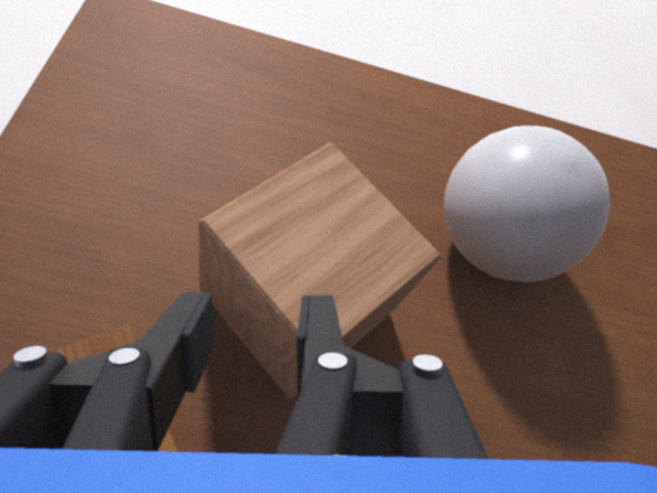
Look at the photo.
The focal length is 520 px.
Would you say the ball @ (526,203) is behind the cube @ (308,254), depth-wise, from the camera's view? yep
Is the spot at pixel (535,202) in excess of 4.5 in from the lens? yep
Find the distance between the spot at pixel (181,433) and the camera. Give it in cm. 18.8 cm
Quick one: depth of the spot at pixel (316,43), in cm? 29.8 cm
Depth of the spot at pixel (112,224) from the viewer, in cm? 21.9 cm
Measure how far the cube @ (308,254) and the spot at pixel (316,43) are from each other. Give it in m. 0.177 m
